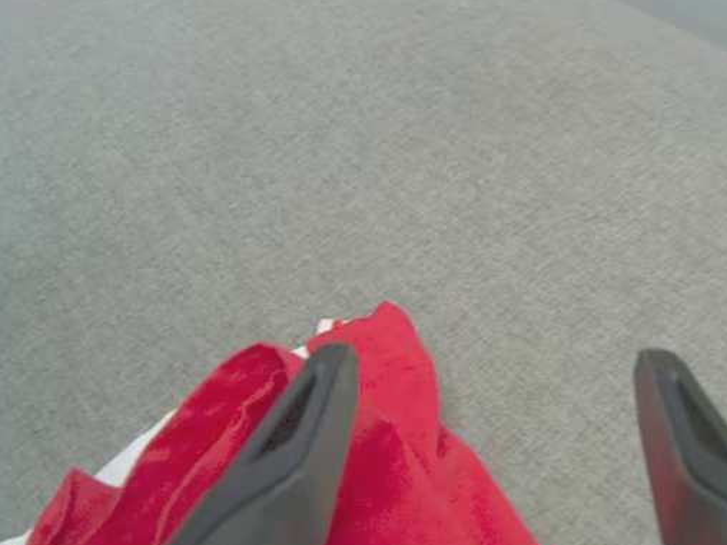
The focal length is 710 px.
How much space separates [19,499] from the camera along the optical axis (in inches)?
10.04

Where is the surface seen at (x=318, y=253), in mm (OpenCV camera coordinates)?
(-17, -7, 290)

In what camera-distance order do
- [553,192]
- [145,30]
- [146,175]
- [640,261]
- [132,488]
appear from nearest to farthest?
[132,488], [640,261], [553,192], [146,175], [145,30]

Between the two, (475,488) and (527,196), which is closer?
(475,488)

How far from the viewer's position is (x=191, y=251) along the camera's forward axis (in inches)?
12.05

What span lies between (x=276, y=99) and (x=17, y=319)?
15.4 centimetres

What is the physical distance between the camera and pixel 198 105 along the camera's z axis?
37.1 cm

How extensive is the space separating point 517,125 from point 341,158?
0.082m

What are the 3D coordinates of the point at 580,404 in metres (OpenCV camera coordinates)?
(0.072, 0.044, 0.225)

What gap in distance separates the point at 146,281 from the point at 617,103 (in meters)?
0.224

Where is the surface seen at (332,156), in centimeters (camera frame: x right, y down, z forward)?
(-1.3, -5.2, 32.6)

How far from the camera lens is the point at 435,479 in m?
0.201

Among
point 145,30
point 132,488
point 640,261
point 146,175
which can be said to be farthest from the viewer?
point 145,30

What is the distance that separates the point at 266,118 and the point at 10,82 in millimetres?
169

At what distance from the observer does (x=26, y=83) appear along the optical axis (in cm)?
42.0

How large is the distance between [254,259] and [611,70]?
19.9cm

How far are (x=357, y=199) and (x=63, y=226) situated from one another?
0.437ft

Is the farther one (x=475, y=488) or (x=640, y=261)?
(x=640, y=261)

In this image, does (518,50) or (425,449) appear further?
(518,50)

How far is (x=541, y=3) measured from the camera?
1.287ft

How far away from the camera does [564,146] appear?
1.004 feet

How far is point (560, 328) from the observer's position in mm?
246

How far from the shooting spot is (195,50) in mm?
408
